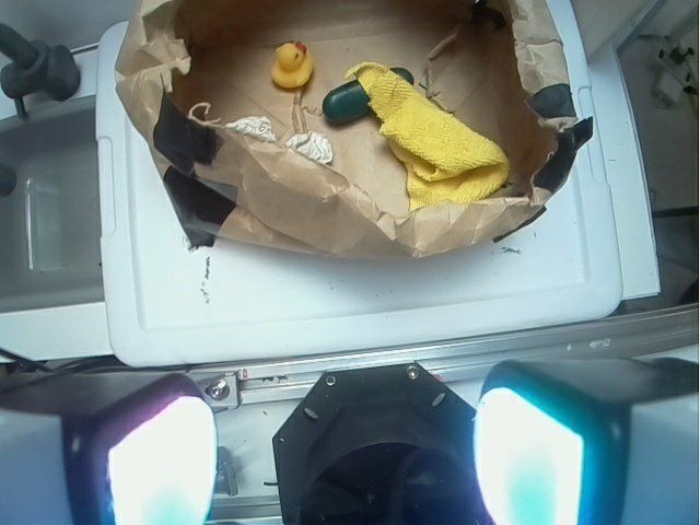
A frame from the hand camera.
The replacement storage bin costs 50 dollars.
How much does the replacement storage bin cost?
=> 50 dollars
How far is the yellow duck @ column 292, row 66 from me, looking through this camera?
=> approximately 10.4 in
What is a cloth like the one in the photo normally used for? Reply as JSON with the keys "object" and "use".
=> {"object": "cloth", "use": "wiping and cleaning surfaces"}
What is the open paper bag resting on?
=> A white plastic lid
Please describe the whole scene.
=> The camera looks down at an open brown paper bag with black tape on it, sitting on a white plastic surface. Inside are a small toy, a piece of fabric, a dark green rounded object and some crumpled white pieces. Parts of the gripper with bright glowing areas show along the bottom edge.
